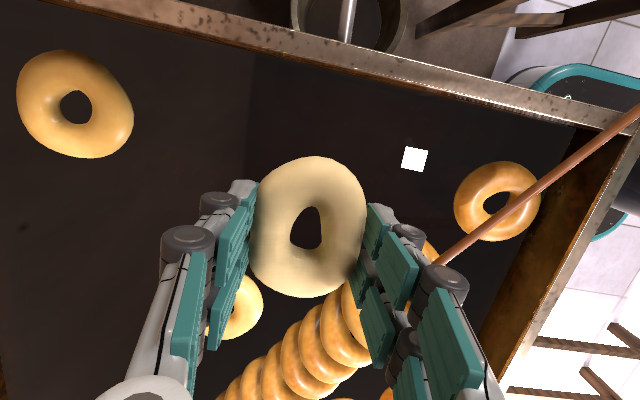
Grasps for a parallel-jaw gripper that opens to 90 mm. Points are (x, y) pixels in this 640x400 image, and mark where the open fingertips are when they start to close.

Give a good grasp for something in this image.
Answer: [[55, 41], [97, 164]]

